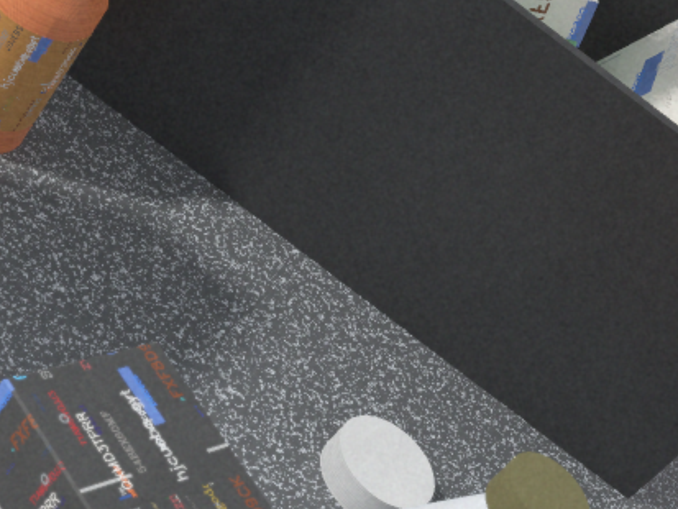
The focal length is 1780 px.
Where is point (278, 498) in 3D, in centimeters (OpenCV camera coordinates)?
(-2.6, 10.3, 75.4)

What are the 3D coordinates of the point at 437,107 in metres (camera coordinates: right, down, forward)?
(0.045, -0.067, 0.825)

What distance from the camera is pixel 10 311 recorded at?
29.04 inches

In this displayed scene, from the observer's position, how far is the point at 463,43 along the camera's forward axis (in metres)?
0.806

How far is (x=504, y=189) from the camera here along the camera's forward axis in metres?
0.836

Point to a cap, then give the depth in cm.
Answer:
(375, 468), 77.7 cm

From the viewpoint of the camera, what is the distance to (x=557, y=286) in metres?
0.852

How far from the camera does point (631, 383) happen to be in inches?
34.12

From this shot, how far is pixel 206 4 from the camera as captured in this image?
0.833m

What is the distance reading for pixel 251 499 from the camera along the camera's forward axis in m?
0.509

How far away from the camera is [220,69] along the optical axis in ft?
2.779
